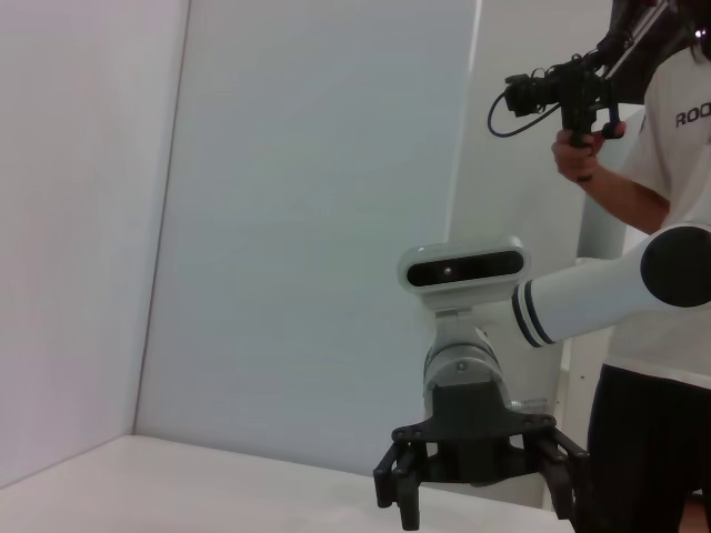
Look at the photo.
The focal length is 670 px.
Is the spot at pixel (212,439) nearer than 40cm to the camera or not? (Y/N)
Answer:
N
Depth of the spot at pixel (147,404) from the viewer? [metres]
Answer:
Around 0.926m.
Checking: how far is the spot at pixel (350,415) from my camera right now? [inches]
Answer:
The spot at pixel (350,415) sits about 35.6in away.
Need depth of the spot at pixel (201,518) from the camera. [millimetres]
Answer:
That's 663mm.
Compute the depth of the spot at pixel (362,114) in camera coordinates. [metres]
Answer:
The depth is 0.903m.
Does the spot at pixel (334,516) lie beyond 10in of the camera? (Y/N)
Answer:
Y
